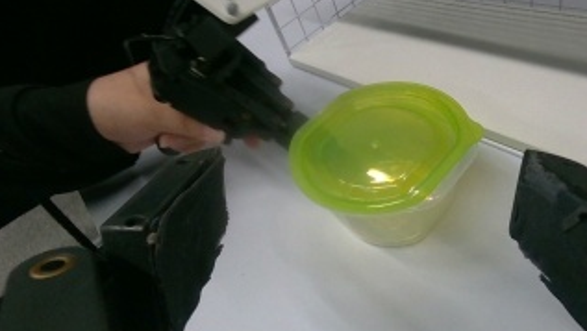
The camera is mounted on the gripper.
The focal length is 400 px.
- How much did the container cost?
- The photo can't tell me what the container cost.
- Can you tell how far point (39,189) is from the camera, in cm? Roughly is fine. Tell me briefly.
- 38 centimeters.
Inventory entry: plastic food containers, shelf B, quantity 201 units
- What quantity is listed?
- The listed quantity is 201 units.
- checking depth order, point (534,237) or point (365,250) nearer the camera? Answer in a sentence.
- Point (534,237) is closer to the camera.
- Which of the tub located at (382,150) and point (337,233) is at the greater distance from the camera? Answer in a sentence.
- Point (337,233) is more distant.
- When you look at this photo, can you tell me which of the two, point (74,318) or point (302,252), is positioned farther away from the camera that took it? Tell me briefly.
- point (302,252)
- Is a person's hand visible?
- Yes, at the left.
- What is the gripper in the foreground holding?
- The gripper's open jaws aren't holding anything.
